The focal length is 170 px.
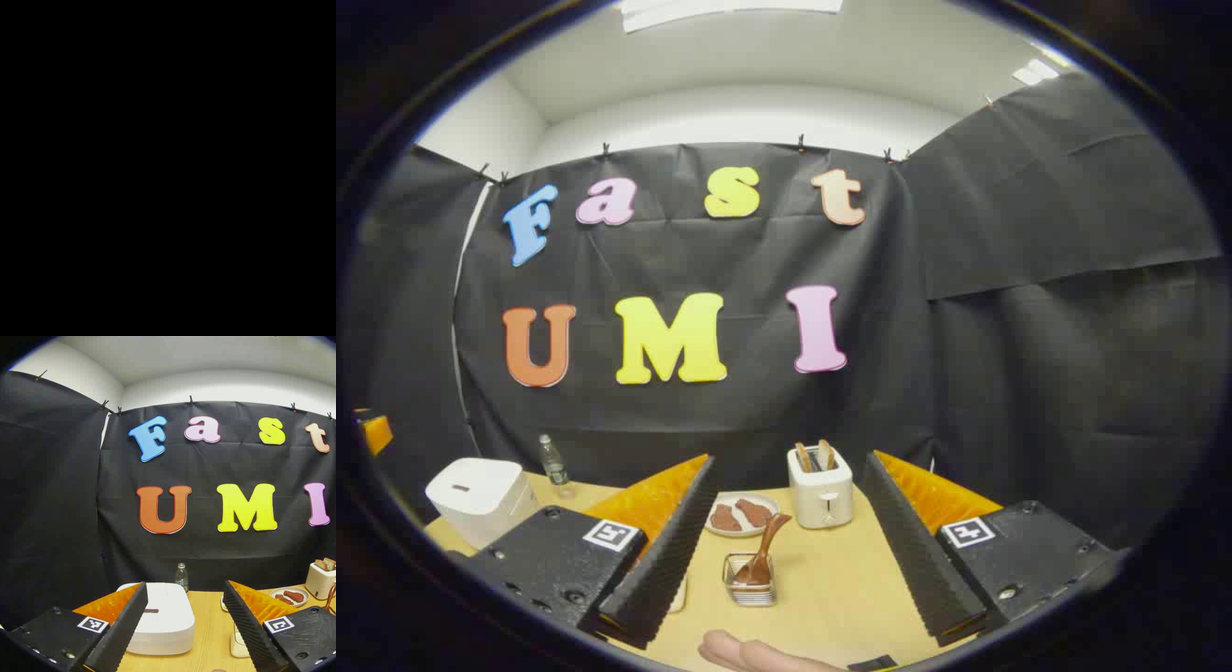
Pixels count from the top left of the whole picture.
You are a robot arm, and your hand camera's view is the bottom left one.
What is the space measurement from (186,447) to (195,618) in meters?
1.023

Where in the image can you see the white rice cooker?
[164,618]

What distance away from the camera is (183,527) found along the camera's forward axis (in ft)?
2.994

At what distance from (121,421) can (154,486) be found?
2.175 feet

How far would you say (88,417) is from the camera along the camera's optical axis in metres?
0.868

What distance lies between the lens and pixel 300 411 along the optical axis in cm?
77.4

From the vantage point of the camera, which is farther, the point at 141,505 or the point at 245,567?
the point at 141,505

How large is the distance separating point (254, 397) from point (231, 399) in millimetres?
199

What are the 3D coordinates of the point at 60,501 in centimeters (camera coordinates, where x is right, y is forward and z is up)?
(-57.7, 74.7, 2.0)

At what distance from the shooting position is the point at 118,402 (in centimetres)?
152.5

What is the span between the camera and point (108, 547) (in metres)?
0.964

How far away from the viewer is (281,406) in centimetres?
82.0

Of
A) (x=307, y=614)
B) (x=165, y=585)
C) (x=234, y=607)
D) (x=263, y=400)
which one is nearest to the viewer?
(x=307, y=614)

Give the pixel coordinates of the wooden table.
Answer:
(210,639)

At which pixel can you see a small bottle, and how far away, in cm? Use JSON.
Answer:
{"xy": [181, 577], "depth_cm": 67.0}

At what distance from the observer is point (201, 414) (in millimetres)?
967

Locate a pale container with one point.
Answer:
(238,642)

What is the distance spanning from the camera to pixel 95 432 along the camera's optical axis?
94.6cm

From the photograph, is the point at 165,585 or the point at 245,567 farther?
the point at 245,567

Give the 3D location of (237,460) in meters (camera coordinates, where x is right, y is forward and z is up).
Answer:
(0.405, 0.891, 0.300)

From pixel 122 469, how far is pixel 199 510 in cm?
56.0
